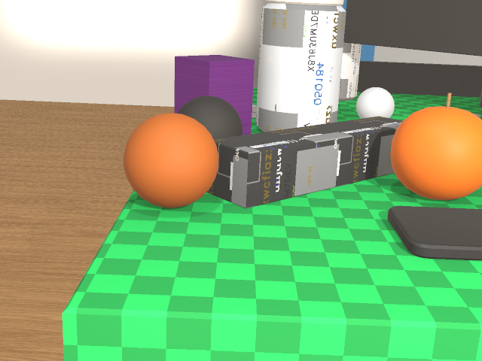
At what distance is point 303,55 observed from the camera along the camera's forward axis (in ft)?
1.964

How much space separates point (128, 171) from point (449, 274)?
7.72 inches

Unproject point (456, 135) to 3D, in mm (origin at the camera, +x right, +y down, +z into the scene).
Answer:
(143, -30, 410)

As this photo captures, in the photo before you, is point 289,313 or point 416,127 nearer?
point 289,313

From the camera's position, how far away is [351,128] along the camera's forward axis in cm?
49.1

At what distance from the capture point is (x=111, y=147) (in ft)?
11.697

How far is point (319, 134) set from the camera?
0.463 m

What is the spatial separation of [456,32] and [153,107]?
429.2 centimetres

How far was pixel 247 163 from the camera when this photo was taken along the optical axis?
1.313 feet

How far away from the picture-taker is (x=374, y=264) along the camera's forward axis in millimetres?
330

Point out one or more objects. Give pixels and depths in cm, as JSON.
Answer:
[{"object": "box", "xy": [302, 160], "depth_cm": 43.3}, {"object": "jar", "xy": [300, 63], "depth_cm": 60.1}]

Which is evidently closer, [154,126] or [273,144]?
[154,126]

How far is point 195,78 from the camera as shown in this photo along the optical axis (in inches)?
22.61

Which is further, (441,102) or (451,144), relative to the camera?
(441,102)

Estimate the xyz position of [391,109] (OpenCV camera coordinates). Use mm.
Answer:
(169, -80, 697)

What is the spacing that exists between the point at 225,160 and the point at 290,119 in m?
0.214

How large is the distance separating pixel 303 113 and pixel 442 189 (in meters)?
0.220

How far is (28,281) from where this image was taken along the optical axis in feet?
6.147
